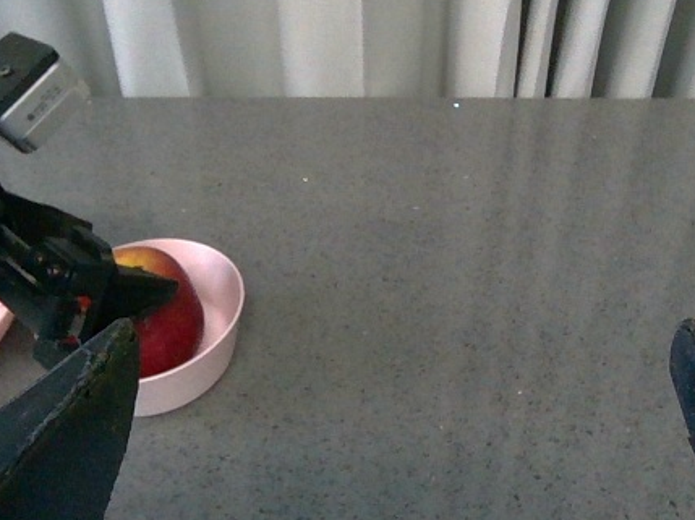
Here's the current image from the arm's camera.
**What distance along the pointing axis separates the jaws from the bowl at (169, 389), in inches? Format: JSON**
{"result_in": 6.8}

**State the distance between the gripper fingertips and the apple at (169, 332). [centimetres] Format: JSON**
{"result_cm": 29.0}

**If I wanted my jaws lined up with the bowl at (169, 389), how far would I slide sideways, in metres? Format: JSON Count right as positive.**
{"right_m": -0.107}

